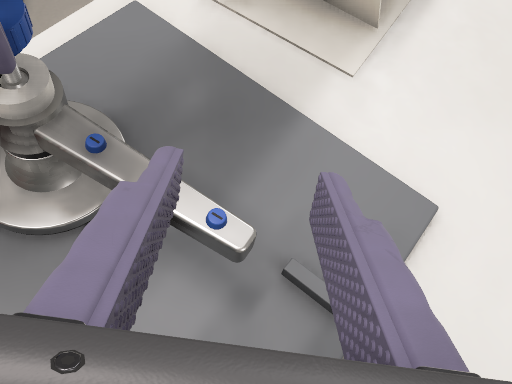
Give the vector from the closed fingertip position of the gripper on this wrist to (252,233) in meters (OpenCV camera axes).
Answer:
(0.001, 0.027, 0.071)

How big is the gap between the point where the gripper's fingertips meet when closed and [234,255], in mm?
81

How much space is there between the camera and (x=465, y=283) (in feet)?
1.264

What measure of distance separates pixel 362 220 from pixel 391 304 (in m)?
0.049

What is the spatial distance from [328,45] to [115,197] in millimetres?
407

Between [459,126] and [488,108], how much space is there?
4.7 centimetres

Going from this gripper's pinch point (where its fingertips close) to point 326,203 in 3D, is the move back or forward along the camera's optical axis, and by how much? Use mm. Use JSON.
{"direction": "back", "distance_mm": 27}

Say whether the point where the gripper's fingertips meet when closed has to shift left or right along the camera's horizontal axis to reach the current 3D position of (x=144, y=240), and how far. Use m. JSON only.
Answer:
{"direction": "left", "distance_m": 0.027}

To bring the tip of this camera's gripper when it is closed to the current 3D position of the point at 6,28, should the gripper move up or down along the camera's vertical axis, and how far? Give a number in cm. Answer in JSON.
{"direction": "up", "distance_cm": 8.0}

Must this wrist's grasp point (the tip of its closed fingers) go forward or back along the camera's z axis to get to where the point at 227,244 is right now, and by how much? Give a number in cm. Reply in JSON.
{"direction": "forward", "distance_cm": 6.6}

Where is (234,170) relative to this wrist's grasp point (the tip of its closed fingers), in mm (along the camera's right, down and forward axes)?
(-15, -15, 187)

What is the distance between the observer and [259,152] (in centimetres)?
40.8

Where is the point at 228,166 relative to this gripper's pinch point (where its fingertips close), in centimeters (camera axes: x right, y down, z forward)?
(-2.0, -1.8, 18.8)

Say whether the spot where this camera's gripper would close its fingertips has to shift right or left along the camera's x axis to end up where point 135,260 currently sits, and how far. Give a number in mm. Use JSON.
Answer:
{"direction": "left", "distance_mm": 27}

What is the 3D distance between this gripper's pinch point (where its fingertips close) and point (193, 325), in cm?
15.7

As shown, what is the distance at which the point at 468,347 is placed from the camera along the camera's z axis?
35.8cm

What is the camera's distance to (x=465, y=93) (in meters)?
0.497

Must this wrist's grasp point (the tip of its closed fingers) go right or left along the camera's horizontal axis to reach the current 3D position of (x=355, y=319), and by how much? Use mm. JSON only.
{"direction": "right", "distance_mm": 30}

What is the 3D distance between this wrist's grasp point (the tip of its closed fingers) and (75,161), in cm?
14.0

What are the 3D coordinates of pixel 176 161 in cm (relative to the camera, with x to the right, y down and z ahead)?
(-3.1, -1.2, 18.5)
